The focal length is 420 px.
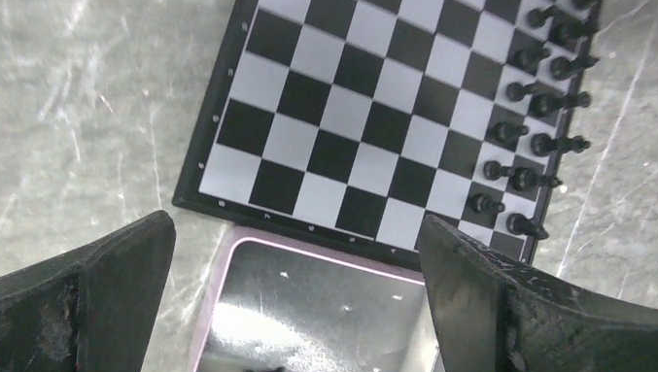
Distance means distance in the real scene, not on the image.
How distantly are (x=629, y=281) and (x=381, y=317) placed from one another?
0.830 ft

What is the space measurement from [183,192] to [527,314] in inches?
8.99

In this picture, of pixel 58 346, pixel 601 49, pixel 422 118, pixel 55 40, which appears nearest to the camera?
pixel 58 346

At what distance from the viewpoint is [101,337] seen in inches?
3.81

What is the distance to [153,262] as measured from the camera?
128mm

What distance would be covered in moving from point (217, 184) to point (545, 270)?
0.292m

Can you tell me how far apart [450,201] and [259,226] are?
0.146m

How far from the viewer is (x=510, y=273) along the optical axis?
9.3 cm

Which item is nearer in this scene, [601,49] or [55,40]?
[55,40]

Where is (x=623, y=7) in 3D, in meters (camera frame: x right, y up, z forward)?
(0.267, 0.162, 0.382)

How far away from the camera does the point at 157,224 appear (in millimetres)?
131

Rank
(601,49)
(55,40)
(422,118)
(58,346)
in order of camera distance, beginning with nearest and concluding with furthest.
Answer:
(58,346), (55,40), (422,118), (601,49)

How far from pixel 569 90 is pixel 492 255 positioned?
307 millimetres

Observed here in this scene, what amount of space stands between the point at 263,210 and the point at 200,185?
0.146ft

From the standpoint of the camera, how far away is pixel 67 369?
0.084 m

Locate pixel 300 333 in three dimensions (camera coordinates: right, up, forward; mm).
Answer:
(-21, -108, 310)

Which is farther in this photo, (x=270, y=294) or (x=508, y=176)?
(x=508, y=176)

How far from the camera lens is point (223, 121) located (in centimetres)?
26.9

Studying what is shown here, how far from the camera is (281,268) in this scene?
11.86 inches

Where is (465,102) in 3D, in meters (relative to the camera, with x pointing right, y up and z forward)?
(0.103, 0.064, 0.320)

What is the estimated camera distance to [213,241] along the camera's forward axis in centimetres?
28.9

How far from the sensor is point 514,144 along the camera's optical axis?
0.337 metres

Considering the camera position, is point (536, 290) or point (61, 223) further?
point (61, 223)
